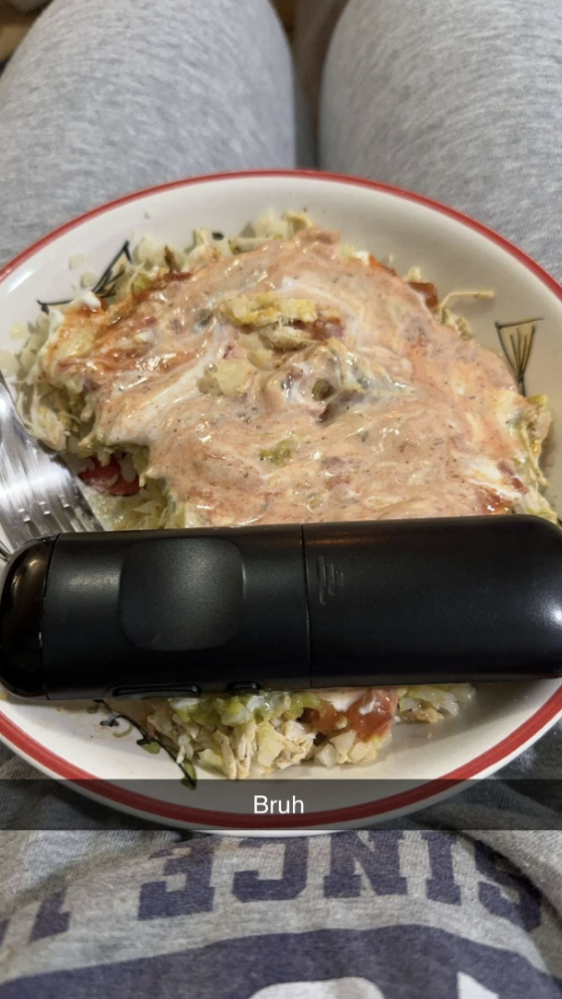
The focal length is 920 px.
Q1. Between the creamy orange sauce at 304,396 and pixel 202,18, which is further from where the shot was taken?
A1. pixel 202,18

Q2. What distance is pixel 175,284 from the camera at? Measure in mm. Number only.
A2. 326

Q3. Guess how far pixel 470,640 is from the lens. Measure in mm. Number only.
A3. 238

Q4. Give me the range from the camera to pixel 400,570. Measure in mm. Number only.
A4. 241

